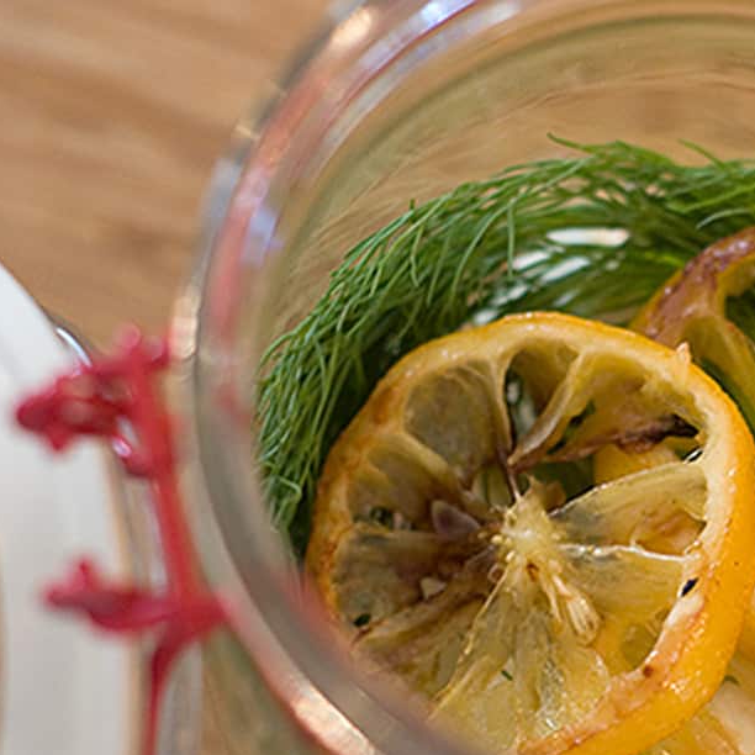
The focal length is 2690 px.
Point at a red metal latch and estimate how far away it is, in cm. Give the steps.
Pixel: (151, 460)
Edge pixels: (100, 357), (154, 712)
Size in the image = √((154 - 100)² + (712 - 357)²) = 359 px
Real size ≈ 3.6 cm
Depth = focal length · real size / size in the image = 2690 · 3.6 / 359 = 27.0 cm
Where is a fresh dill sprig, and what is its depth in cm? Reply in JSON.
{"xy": [564, 267], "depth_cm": 33.9}
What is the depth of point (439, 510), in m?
0.31
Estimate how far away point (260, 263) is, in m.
0.27
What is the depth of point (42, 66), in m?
0.40
